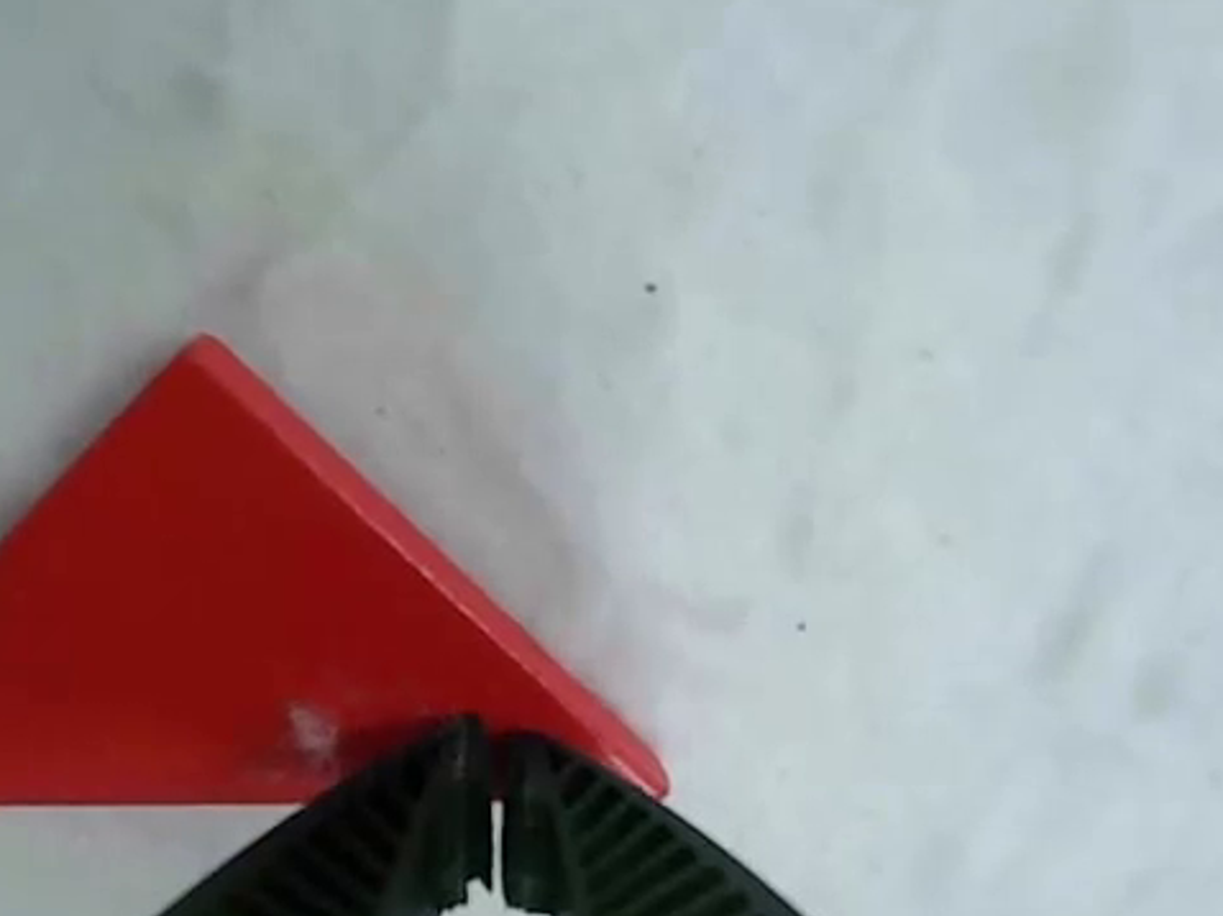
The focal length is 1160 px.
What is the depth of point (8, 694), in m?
0.123
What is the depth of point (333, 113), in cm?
11.1
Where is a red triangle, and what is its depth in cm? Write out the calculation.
Pixel: (208, 620)
Endpoints: (217, 344), (217, 802)
Apparent size = 802 - 344 = 458 px
Physical size: about 5.0 cm
Depth = focal length * physical size / apparent size = 1160 * 5.0 / 458 = 12.7 cm
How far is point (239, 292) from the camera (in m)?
0.116
